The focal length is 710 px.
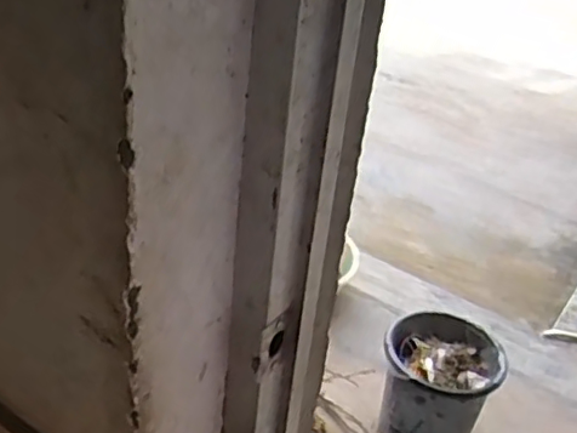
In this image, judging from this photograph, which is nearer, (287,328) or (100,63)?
(100,63)

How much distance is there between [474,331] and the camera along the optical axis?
5.268 ft

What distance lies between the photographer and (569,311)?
244.3 cm

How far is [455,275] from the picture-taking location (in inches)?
102.26

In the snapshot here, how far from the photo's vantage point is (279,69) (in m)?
0.404

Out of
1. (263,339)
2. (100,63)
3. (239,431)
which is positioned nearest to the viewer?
(100,63)

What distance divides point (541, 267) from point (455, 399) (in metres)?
1.395

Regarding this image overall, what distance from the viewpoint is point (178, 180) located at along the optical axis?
0.399 metres

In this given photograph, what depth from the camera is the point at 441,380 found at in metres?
1.548

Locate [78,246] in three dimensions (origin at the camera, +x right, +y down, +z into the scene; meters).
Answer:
(-0.123, 0.018, 0.411)

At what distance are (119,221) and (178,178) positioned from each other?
4.3 cm

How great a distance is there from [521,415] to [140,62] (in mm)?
1591

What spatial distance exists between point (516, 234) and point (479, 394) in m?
1.506

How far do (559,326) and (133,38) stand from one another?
2329 mm

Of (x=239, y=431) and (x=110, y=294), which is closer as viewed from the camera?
(x=110, y=294)

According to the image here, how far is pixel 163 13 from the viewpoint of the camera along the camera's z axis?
0.333 m

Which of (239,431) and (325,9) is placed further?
(239,431)

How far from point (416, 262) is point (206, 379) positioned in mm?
2232

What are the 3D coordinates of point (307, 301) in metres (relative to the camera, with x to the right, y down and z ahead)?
(0.014, 0.065, 0.540)

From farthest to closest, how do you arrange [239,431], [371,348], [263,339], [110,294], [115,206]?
[371,348], [239,431], [263,339], [110,294], [115,206]

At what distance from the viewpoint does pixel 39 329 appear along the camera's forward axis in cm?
48.9

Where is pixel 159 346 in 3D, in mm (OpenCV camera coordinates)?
(-83, 83, 452)

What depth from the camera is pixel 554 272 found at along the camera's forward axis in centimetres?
267.2
